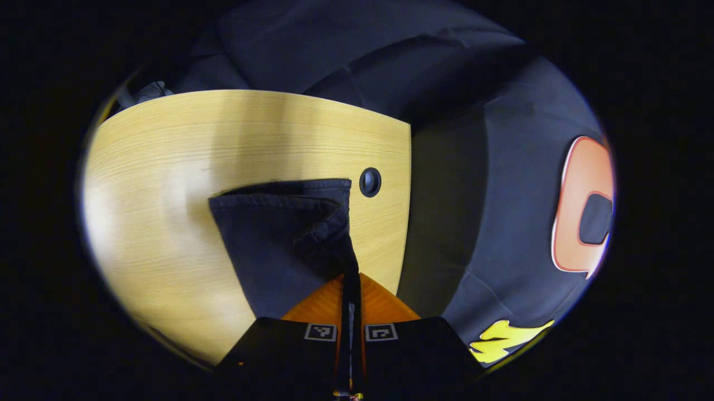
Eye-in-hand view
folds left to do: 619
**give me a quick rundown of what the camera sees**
A fisheye view looks down at a light wood-grain surface with a dark piece of cloth on it, reaching into the gripper at the bottom. There's a round dark fitting in the wood near its right side. Dark material surrounds the surface, with orange and yellow graphics on the right.

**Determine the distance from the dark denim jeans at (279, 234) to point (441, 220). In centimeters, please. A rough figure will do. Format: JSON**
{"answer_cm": 29}

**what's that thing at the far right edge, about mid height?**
an orange letter-like shape with a white outline

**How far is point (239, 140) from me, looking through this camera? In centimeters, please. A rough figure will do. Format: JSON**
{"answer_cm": 16}

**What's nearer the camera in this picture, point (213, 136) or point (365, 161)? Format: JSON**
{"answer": "point (213, 136)"}

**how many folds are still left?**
There are 619 folds left to do.

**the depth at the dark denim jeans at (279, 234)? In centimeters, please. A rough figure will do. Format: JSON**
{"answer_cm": 21}

